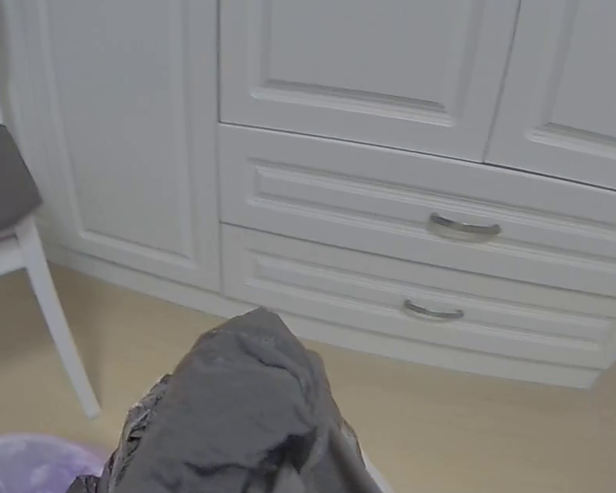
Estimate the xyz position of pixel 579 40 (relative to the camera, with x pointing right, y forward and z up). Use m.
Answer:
(0.358, 0.431, 0.252)

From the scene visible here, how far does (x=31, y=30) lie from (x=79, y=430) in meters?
0.72

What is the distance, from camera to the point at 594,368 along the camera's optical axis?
735 mm

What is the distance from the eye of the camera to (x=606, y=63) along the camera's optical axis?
1.436 feet

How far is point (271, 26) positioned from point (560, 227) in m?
0.52

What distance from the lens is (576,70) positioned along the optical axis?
1.490ft

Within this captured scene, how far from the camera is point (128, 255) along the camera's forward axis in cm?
82.8

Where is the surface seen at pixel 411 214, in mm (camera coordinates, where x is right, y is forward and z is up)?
(160, 619, 48)

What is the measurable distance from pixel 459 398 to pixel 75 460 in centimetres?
67.1

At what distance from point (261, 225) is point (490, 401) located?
0.56 metres

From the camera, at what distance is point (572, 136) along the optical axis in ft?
1.65

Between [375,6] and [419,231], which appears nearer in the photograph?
[375,6]

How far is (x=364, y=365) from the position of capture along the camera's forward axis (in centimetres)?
81.5

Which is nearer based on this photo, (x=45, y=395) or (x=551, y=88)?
(x=551, y=88)

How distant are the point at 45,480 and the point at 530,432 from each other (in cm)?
78.2

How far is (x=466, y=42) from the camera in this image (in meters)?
0.47

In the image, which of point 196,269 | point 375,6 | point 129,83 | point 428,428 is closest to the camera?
point 375,6

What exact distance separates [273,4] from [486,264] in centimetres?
51.0

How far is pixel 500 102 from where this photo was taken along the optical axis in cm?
50.2

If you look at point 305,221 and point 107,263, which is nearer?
point 305,221

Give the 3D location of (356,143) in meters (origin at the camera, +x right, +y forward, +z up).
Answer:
(0.072, 0.577, 0.148)

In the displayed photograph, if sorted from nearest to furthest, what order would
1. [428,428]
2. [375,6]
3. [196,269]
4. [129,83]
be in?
[375,6] → [129,83] → [428,428] → [196,269]

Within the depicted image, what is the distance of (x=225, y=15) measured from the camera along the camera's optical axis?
50.4cm
